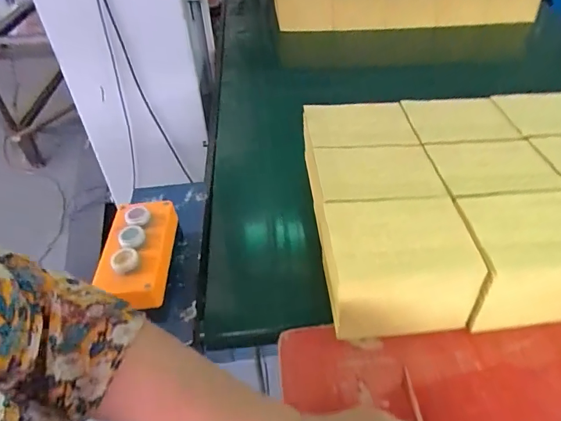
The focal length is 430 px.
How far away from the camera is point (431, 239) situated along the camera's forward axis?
1.575 ft

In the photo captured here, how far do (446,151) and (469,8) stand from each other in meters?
1.016

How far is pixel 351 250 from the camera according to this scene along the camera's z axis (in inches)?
18.44

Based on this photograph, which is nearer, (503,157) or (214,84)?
(503,157)

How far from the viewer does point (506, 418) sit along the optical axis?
43.3 cm

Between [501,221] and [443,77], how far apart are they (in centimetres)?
125.1

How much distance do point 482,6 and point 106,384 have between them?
1519 millimetres

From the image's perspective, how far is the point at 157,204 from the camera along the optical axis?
57.0 centimetres

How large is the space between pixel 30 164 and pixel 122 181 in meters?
1.238

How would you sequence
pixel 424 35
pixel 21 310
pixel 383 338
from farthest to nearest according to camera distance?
pixel 424 35 > pixel 383 338 > pixel 21 310

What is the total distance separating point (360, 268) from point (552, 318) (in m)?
0.264

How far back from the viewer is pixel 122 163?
1148 millimetres

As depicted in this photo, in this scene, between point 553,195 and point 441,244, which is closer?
point 441,244

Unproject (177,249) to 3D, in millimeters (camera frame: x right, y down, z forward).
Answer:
(-141, 54, 600)

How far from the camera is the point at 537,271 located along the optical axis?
46.3 cm

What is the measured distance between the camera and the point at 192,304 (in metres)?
0.533

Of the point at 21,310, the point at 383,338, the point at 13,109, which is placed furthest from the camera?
the point at 13,109

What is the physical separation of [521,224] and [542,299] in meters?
0.090

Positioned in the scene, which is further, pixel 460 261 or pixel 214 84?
pixel 214 84

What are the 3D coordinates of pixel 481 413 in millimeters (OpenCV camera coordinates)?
(213, 215, 439)

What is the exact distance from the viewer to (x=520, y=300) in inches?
18.79

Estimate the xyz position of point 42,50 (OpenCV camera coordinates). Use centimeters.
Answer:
(-92.1, -62.3, 172.3)

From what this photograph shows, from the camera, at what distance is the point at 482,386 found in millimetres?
456
